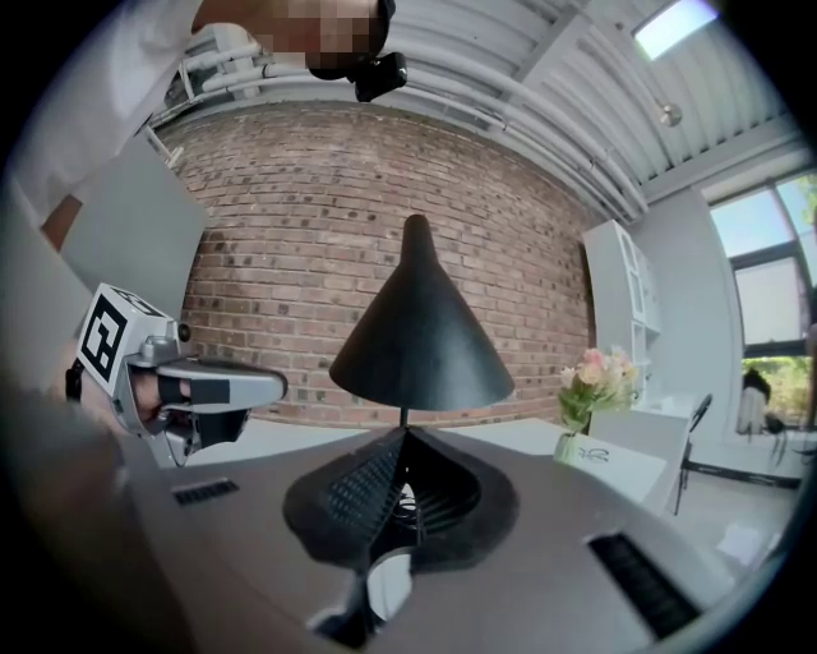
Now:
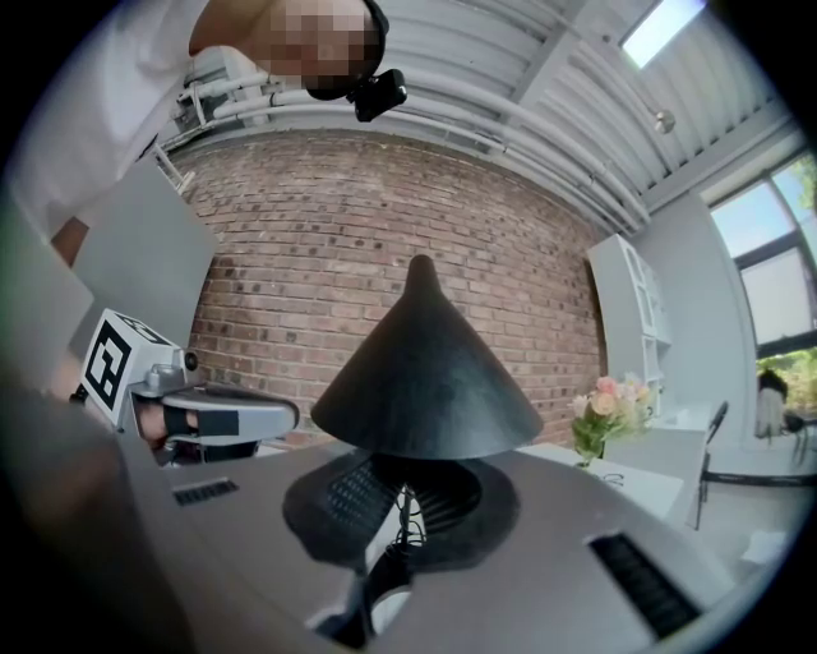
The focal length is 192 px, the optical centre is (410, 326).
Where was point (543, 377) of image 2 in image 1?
[532, 354]
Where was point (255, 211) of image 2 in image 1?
[246, 184]
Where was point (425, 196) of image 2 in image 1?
[421, 169]
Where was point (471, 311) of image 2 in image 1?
[464, 285]
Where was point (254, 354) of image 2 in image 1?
[246, 327]
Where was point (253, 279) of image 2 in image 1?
[244, 252]
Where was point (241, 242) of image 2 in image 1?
[232, 215]
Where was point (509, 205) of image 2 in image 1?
[507, 182]
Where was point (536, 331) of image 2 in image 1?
[527, 309]
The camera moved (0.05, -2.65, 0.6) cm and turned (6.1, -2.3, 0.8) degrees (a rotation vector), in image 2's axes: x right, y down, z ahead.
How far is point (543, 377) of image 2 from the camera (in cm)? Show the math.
In image 1: (532, 354)
Lens distortion: too large to triangulate
Depth by eye ≈ 82.1 cm
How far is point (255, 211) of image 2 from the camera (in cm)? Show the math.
In image 1: (246, 184)
Lens distortion: too large to triangulate
Depth by eye ≈ 68.8 cm
